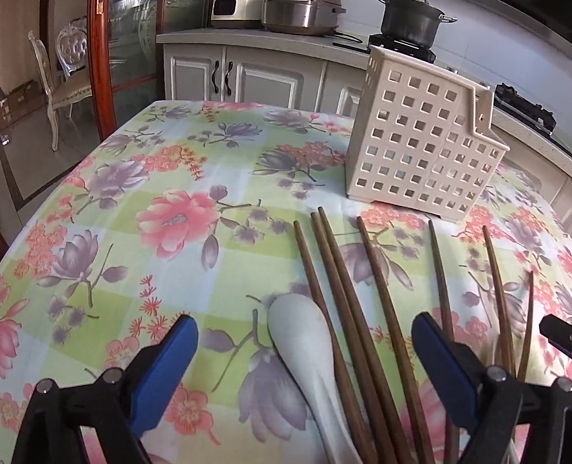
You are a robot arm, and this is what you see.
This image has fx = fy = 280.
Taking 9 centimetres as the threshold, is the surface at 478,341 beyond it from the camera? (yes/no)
Yes.
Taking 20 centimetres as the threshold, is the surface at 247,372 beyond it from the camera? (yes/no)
No.
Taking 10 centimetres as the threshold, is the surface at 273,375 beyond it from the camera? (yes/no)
Yes.
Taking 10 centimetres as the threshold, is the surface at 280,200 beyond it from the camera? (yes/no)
Yes.
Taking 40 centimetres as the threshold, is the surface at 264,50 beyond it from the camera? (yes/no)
Yes.
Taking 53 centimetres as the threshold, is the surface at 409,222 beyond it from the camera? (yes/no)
No.
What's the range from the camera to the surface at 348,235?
The depth is 24.0 centimetres.
